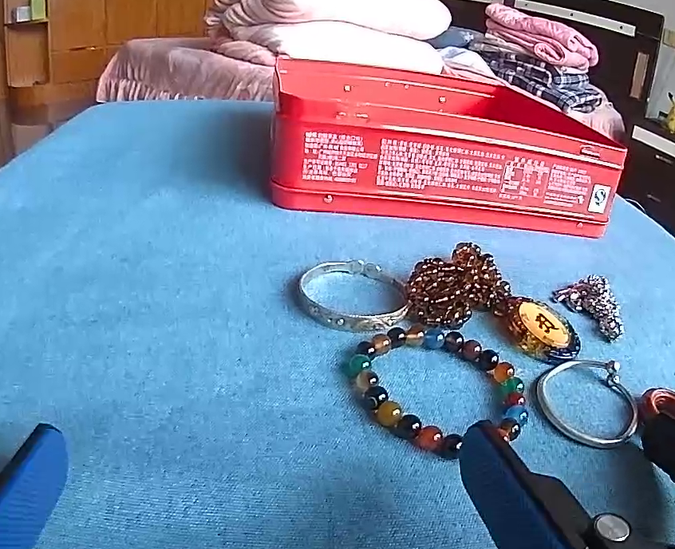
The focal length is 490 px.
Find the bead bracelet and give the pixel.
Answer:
(391, 408)

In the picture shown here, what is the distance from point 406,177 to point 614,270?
0.15 meters

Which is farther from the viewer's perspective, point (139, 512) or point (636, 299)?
point (636, 299)

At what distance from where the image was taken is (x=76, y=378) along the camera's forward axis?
0.14 meters

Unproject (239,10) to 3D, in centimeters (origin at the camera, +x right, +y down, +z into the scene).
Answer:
(-26.0, -77.2, 126.5)

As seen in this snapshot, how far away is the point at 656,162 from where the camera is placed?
1.84 metres

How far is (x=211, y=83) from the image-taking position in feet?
4.38

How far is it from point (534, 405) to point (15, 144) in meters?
2.68

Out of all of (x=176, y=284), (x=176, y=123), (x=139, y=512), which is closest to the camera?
(x=139, y=512)

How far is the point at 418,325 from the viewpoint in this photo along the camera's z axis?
193 mm

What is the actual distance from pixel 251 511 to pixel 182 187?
232mm

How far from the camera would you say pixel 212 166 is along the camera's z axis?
13.37 inches

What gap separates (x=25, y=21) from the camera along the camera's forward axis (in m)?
2.50

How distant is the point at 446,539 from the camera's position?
11.7 cm

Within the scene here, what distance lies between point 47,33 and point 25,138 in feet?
3.49

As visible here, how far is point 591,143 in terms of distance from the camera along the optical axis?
28.7 cm

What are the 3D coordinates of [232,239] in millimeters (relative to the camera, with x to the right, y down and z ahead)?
(-53, -18, 247)

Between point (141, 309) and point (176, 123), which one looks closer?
point (141, 309)
